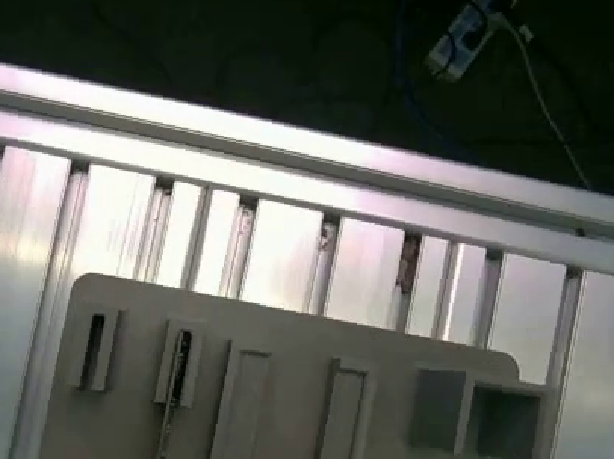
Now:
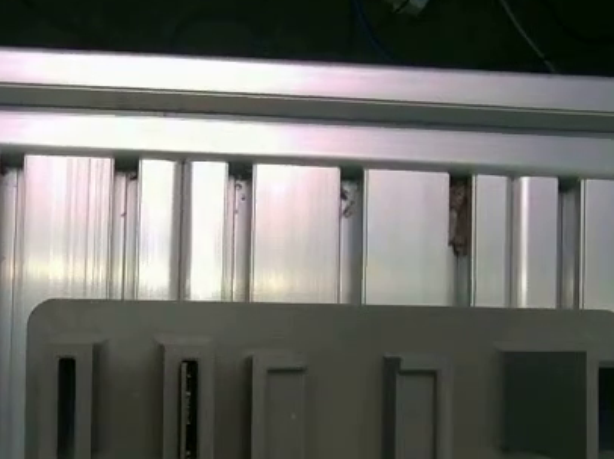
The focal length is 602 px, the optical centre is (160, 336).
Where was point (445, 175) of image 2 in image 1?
[402, 232]
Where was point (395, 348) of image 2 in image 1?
[339, 351]
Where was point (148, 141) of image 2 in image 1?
[184, 168]
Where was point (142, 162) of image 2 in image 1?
[177, 183]
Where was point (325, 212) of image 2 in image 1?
[307, 244]
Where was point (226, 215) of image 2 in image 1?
[232, 233]
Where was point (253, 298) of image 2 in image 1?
[242, 297]
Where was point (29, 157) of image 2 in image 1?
[93, 166]
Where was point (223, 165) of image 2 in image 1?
[236, 196]
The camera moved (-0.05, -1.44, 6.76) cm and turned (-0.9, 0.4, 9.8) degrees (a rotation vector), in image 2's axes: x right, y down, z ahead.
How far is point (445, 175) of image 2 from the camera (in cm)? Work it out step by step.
Same point in image 1: (402, 232)
Lens distortion: small
Corrected for the turn = (402, 232) rotated by (0.9, -0.4, -9.8) degrees = (376, 183)
Parallax in x = 376 − 445 = -69 px
Pixels from centre = 376 − 160 = 216 px
Depth = (focal length × move right − pixels from centre × move ahead) / parallax = (602 × (-0.05) − 216 × 6.76) / (-69) = (-30.1 − 1460.16) / (-69) = -1490.26 / (-69) = 21.6 cm
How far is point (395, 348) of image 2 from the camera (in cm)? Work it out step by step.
Same point in image 1: (339, 351)
Lens distortion: small
Corrected for the turn = (339, 351) rotated by (0.9, -0.4, -9.8) degrees = (334, 311)
Parallax in x = 334 − 395 = -61 px
Pixels from centre = 334 − 160 = 174 px
Depth = (focal length × move right − pixels from centre × move ahead) / parallax = (602 × (-0.05) − 174 × 6.76) / (-61) = (-30.1 − 1176.24) / (-61) = -1206.34 / (-61) = 19.8 cm
